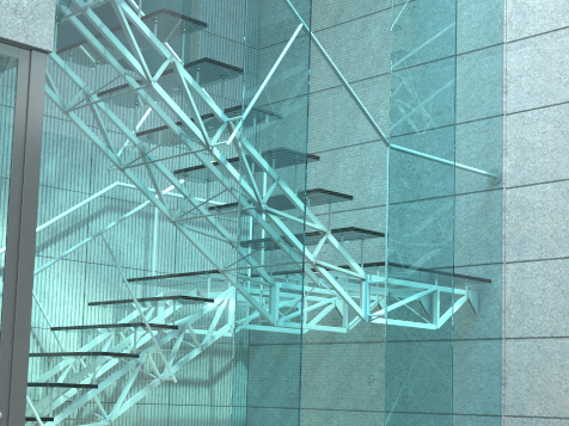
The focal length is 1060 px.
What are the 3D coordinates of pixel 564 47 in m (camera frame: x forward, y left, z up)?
(5.58, -1.45, 0.86)

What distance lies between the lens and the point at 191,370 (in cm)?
408

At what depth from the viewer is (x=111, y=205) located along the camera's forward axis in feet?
12.8

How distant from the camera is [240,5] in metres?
4.48

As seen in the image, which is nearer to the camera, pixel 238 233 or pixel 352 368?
pixel 238 233

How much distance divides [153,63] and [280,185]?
2.23 feet

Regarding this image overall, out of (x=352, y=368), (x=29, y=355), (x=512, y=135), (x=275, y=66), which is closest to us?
(x=29, y=355)

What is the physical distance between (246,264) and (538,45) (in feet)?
7.69

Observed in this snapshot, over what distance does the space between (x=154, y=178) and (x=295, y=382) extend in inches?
37.2

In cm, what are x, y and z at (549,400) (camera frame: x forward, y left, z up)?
(532, -133, -95)

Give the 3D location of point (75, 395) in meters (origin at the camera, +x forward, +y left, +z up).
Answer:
(3.70, 0.74, -0.65)

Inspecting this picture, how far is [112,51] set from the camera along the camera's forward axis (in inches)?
157

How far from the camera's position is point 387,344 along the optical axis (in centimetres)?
489

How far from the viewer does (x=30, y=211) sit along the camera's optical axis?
3.65m

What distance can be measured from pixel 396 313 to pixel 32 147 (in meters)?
1.96

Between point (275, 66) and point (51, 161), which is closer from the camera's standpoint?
point (51, 161)

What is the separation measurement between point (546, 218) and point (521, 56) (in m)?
0.91

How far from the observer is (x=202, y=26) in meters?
4.31

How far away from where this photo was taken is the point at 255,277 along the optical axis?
13.8 feet

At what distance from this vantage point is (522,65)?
575cm

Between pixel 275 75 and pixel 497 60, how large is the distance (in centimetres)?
192

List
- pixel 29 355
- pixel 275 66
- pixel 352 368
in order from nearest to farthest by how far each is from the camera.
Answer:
pixel 29 355, pixel 275 66, pixel 352 368

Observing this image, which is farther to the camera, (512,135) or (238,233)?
(512,135)
